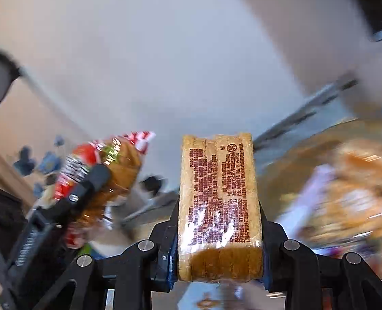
the wrapped biscuit pack located at (220,203) z distance from camera: 8 centimeters
the spot at (52,191) z distance from camera: 44 centimeters
the spot at (210,27) z distance from camera: 24 centimeters
the spot at (198,211) z distance from camera: 8 centimeters
